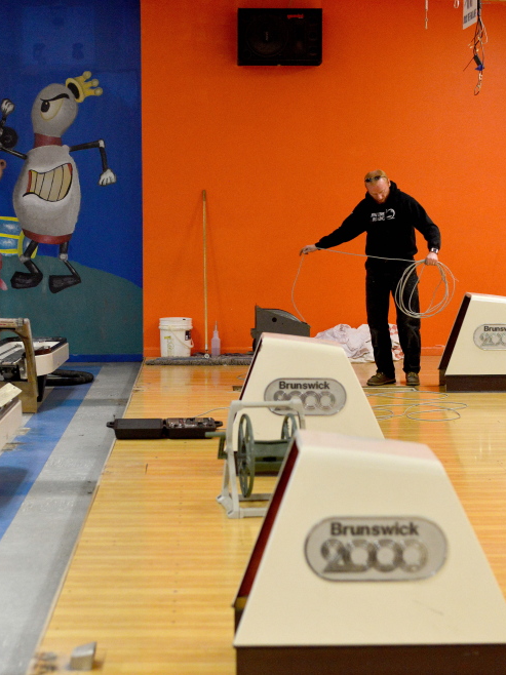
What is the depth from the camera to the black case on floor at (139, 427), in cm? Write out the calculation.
Opposite edges: (107, 425), (164, 425)
Real size across the line of sight ≈ 32.4 cm
Size in the image = 164 − 107 = 57 px
Focal length ≈ 900 px
Distance = focal length × real size ÷ size in the image = 900 × 32.4 ÷ 57 = 511.6 cm
